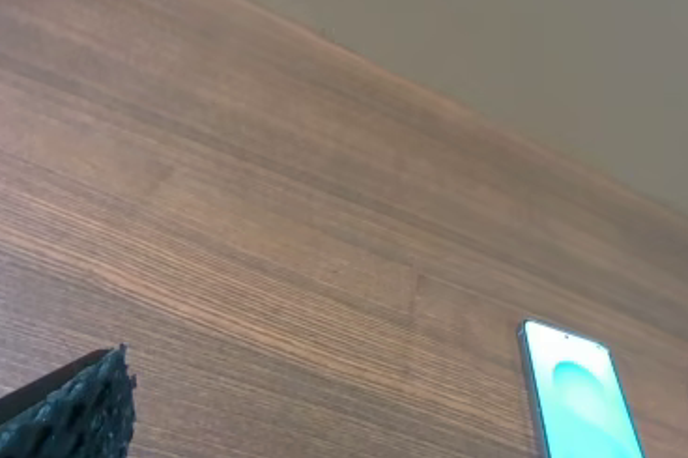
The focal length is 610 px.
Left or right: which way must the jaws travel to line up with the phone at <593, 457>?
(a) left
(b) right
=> b
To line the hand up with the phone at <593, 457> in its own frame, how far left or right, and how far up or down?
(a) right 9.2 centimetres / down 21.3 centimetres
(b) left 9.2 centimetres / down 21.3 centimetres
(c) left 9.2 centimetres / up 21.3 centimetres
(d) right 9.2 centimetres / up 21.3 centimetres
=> a
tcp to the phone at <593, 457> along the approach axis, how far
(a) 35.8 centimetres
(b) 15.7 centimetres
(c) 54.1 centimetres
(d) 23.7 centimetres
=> b
